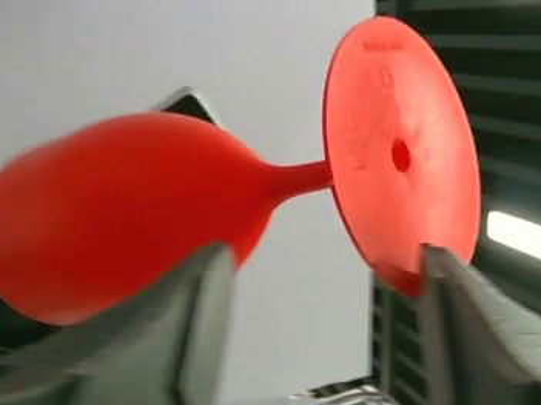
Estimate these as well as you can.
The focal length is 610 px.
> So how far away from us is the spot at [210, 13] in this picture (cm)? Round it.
75
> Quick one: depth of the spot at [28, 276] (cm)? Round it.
23
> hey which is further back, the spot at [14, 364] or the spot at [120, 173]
spot at [120, 173]
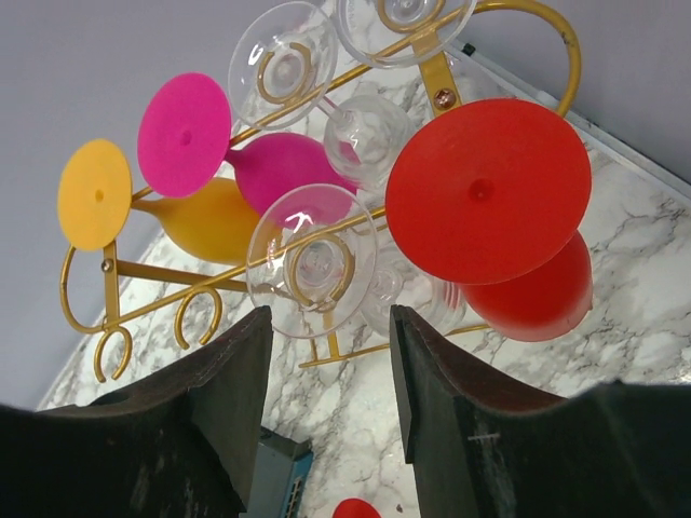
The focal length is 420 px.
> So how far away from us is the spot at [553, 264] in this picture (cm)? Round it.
22
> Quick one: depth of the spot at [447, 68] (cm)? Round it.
19
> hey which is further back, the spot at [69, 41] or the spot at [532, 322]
spot at [69, 41]
